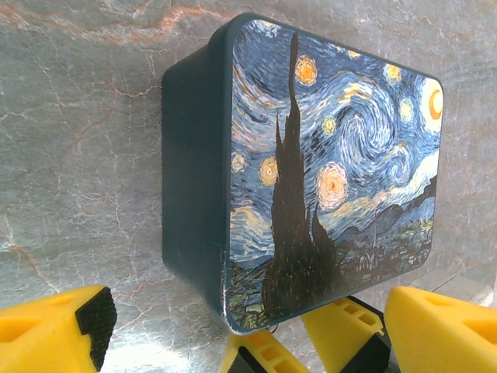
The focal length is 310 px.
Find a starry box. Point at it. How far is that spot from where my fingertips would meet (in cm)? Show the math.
Where the fingertips would meet: pixel (248, 300), depth ≈ 9.4 cm
Starry box: pixel (300, 137), depth ≈ 13.4 cm
Forward = object depth − fingertip depth = 13.4 − 9.4 = 4.0 cm
Right of the fingertips ≈ 2.3 cm
Down from the fingertips ≈ -5.6 cm
Distance = √(forward² + right² + down²) = √(4.0² + 2.3² + (-5.6)²) = 7.3 cm
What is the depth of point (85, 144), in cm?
15.2
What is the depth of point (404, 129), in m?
0.182
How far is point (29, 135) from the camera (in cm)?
13.9
